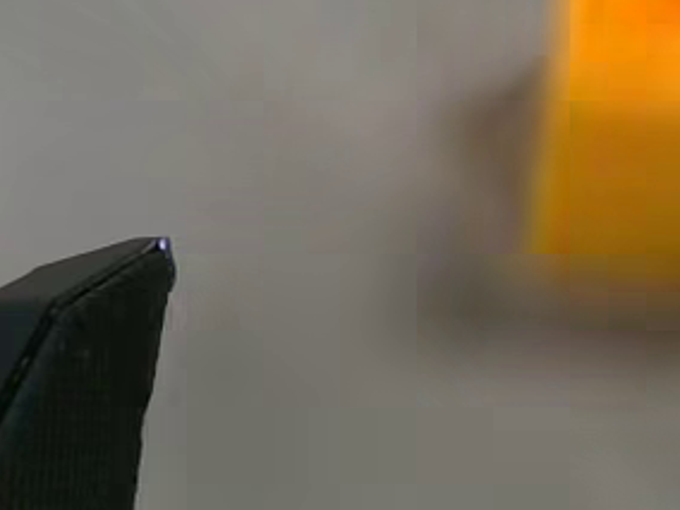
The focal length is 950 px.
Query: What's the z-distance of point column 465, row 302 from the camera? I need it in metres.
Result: 0.106 metres
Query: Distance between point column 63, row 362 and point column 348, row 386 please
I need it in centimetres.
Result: 3.7 centimetres
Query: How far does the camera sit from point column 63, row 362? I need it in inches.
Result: 2.9 inches
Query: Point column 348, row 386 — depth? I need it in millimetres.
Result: 102 millimetres
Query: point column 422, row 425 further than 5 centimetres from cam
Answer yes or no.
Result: yes
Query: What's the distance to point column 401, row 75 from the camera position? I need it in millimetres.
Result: 120 millimetres
